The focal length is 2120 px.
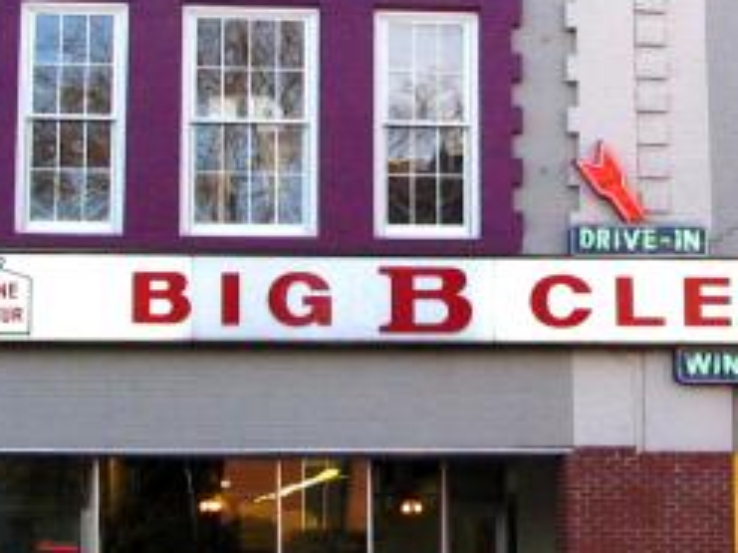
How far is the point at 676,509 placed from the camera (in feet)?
68.0

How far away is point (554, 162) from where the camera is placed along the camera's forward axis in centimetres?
2092

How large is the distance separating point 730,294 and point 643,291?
0.89 m

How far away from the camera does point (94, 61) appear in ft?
68.2

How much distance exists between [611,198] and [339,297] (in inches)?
113

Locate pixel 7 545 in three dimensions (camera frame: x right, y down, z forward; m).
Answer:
(-3.47, 2.59, 20.77)

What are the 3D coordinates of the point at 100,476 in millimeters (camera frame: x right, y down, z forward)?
(-2617, 1953, 20992)

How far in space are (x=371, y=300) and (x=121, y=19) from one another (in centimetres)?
370

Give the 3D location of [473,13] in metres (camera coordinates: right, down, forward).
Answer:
(1.04, -2.62, 21.08)

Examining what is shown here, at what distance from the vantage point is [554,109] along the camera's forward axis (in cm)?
2103

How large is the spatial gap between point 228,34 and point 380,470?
15.4ft

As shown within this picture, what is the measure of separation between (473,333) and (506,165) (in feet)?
5.58

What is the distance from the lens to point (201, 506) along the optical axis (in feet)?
69.7

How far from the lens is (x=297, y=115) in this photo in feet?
68.5

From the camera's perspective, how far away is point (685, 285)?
68.0ft

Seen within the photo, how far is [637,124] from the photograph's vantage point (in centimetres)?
2107

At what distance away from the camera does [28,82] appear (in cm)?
2067

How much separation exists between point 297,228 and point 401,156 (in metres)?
1.26
